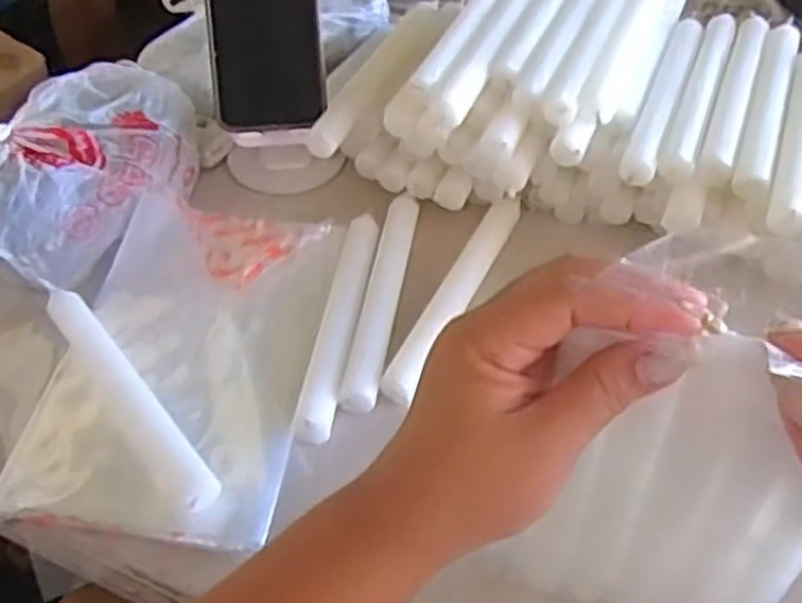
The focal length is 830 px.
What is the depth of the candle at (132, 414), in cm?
49.2
